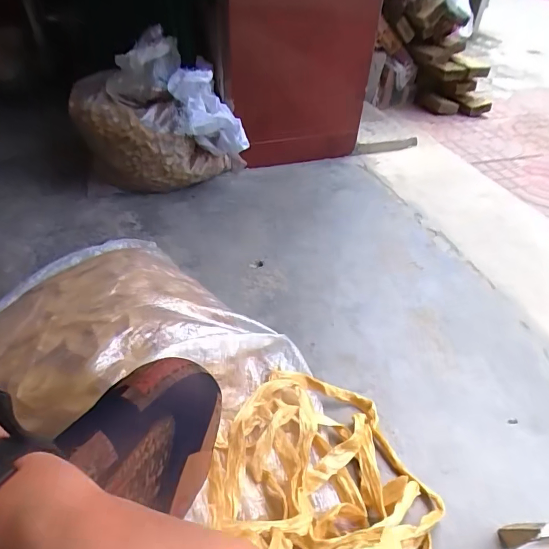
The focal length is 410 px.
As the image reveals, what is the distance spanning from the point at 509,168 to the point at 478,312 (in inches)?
39.12

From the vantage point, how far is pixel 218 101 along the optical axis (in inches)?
51.76

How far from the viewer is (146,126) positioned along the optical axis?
47.12 inches

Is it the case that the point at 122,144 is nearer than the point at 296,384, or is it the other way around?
the point at 296,384

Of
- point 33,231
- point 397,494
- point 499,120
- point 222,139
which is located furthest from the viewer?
point 499,120

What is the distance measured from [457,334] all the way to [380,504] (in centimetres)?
46.1

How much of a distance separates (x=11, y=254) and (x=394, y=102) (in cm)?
210.4

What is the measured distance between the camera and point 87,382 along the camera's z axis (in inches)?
24.74

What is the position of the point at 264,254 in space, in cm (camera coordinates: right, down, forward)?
(-2.8, -5.8, 119.2)

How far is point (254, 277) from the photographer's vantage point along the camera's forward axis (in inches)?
42.71

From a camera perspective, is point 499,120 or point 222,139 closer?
point 222,139

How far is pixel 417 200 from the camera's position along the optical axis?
1.445 meters

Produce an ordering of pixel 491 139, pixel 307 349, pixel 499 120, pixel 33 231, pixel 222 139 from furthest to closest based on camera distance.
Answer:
pixel 499 120 → pixel 491 139 → pixel 222 139 → pixel 33 231 → pixel 307 349

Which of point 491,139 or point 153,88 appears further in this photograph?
point 491,139

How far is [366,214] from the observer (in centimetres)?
126.4

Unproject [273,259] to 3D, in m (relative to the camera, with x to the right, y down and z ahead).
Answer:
(-0.002, -0.044, 1.177)

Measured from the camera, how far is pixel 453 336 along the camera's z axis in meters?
0.961

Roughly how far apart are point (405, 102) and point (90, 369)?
7.492ft

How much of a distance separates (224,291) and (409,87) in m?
1.892

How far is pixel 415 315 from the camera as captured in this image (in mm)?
1006

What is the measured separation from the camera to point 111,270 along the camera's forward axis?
33.18 inches

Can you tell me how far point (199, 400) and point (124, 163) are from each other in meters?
1.022

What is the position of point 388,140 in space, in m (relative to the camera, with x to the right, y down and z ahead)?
(0.489, -0.573, 1.753)
